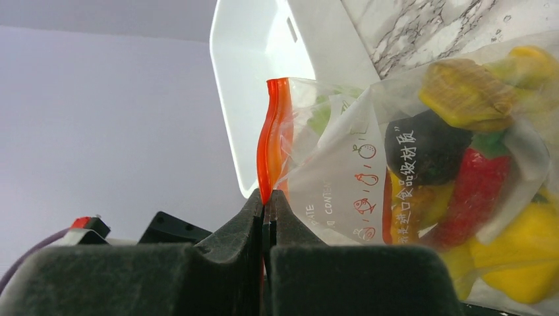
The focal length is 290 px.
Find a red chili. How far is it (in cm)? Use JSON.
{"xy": [484, 172], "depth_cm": 20.5}
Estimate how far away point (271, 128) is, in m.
0.158
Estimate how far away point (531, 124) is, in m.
0.232
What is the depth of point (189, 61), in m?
0.945
